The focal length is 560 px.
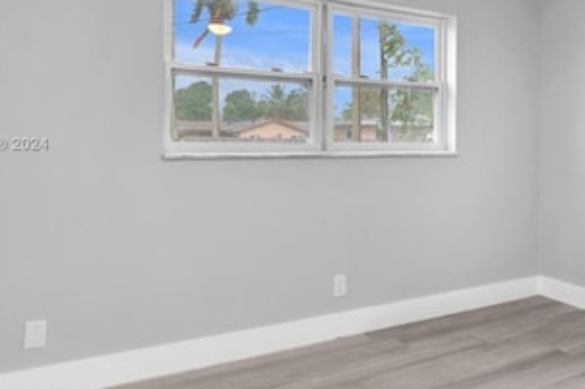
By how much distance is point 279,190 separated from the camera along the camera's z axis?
3.37 meters

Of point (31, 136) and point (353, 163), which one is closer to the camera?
point (31, 136)

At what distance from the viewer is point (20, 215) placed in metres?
2.93

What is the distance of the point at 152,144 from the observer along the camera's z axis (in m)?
3.10

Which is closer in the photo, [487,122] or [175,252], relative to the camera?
[175,252]

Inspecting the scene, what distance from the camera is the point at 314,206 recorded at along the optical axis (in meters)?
3.45

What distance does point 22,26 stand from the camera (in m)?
2.85

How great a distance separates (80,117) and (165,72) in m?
0.45

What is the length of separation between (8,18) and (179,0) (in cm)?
79

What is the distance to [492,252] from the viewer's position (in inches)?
158

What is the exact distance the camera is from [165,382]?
3118 millimetres

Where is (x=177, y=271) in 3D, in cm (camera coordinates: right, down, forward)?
(-56, 39, 319)

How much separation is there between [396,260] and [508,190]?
3.60ft

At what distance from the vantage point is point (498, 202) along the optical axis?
13.1 feet

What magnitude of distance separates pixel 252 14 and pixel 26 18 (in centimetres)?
111

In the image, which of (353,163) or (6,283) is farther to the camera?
(353,163)

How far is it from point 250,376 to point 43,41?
1.91 m

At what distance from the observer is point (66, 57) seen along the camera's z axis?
2929 millimetres

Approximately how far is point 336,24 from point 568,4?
1782mm

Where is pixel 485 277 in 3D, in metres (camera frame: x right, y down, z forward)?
(1.43, 0.62, 4.01)

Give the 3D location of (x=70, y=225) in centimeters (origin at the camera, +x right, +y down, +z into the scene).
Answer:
(-100, 13, 300)
